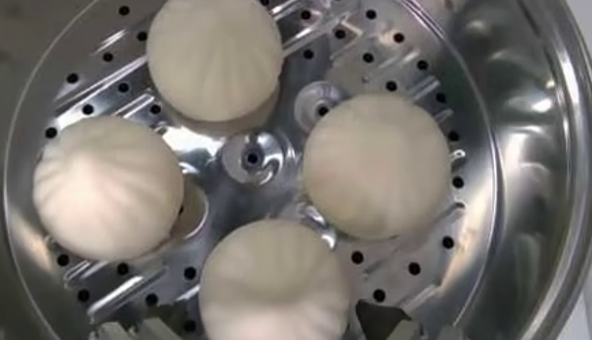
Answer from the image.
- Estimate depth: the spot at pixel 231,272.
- 9.0 in
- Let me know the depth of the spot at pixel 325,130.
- 9.4 in
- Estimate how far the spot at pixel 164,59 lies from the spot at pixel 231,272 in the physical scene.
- 4.6 in
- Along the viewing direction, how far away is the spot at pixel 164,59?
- 9.4 in
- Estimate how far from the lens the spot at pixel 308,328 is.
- 8.7 in
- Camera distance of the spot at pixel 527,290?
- 8.1 in
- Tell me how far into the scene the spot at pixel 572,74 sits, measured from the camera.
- 8.3 in
